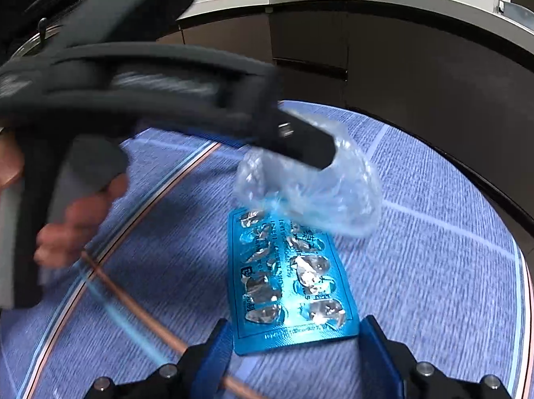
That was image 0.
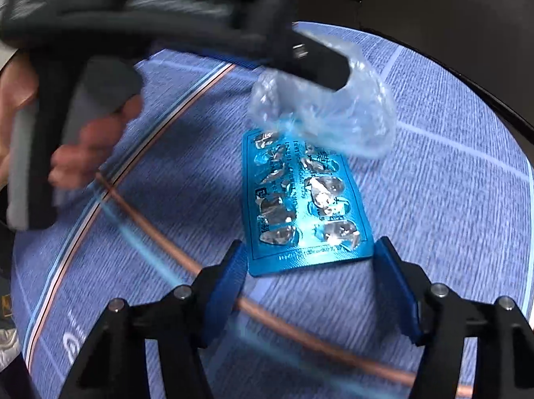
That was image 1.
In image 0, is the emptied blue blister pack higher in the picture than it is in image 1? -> no
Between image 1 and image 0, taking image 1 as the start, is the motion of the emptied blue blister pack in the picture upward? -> no
